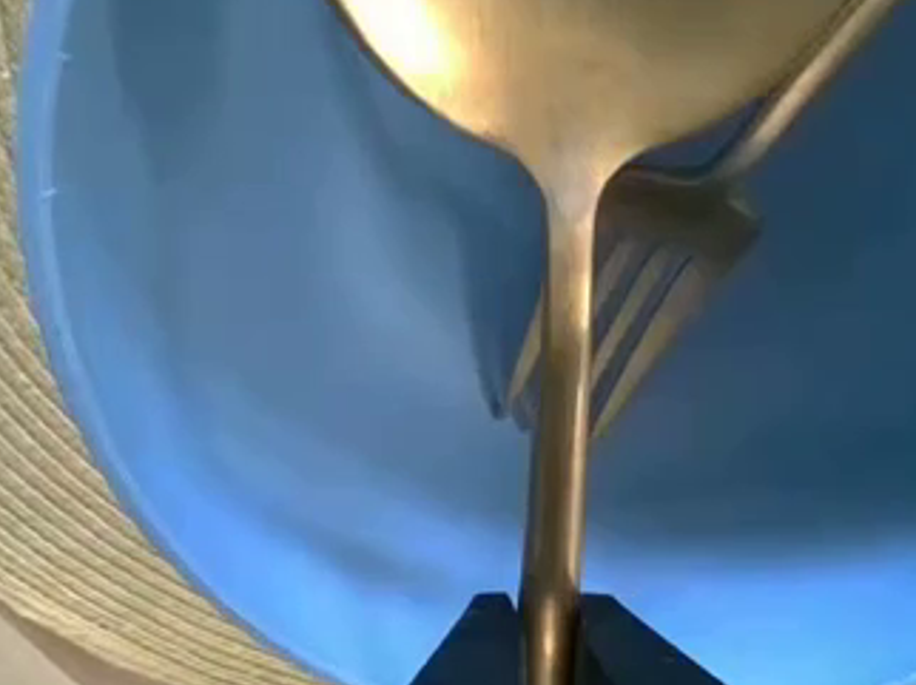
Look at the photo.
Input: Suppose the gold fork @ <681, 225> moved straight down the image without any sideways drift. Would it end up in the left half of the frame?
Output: No.
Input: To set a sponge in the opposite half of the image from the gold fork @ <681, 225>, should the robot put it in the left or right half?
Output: Left.
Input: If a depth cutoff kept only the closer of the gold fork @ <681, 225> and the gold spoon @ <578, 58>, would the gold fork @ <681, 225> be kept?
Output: No.
